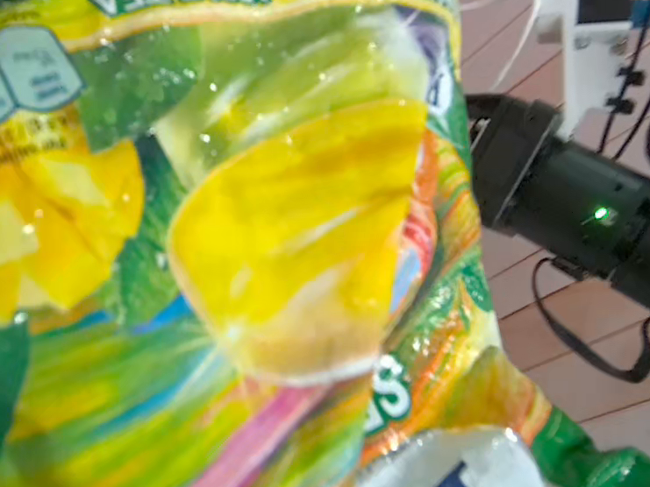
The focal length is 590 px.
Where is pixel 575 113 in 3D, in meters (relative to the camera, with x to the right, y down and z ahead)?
(0.133, -0.068, 0.338)

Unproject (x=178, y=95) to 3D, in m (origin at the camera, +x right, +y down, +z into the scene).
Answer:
(-0.020, -0.018, 0.074)

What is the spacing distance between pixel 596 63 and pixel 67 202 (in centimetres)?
33.2

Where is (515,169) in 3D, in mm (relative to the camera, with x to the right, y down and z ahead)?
(95, -37, 317)

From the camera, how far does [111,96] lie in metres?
0.070

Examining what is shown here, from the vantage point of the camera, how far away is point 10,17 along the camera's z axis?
2.65 inches

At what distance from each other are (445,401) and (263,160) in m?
0.062

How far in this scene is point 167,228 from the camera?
0.229ft

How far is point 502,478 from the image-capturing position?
0.115 meters

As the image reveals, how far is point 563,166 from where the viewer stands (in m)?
0.320

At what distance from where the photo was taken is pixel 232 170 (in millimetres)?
75

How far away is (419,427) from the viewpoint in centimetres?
11.5

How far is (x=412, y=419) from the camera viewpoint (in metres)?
0.115

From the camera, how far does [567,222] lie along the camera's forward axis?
32.1cm

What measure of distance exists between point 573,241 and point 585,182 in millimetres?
29

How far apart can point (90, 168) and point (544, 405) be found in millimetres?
101
